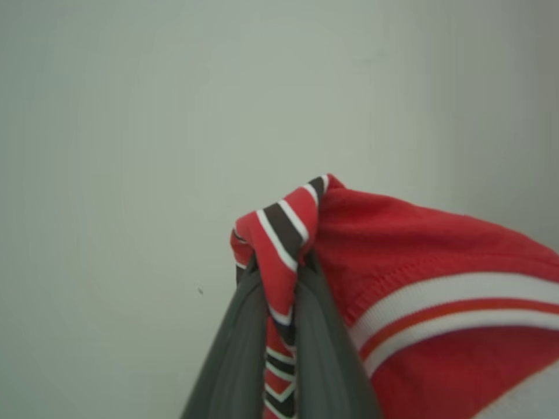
- How far is point 103,22 from where the picture was taken, in m? No need to be exact. Digits only.
= 0.36
- If I'm looking through this camera, how far away is point 337,81, in m? No need to be exact. Digits only.
= 0.49
- Has point 174,343 got more than 0.8 m of space between it and the camera?
= No.
- Please tell me the depth of point 32,41 as seen from the camera. Answer in m. No need to be exact. Digits only.
= 0.33
- Work out how far point 142,372 is from the camera's viewpoint. Answer in m. No need to be exact. Digits only.
= 0.35
- Can you tell if point 24,137 is more than 0.2 m away from the camera?
= Yes.
